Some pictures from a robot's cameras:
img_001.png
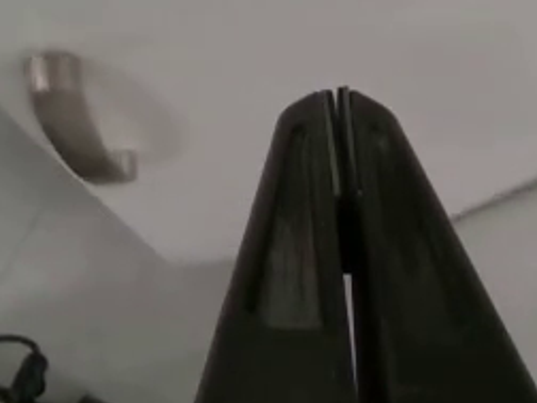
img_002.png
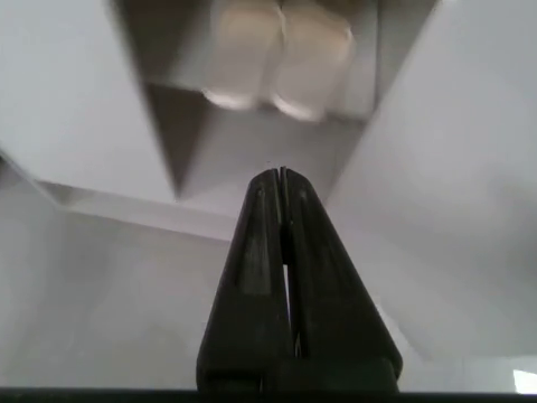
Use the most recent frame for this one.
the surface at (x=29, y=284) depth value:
77.2 cm.
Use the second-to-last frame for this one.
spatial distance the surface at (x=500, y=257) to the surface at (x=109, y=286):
54.1 cm.
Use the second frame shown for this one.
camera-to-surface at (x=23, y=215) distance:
84.8 cm.
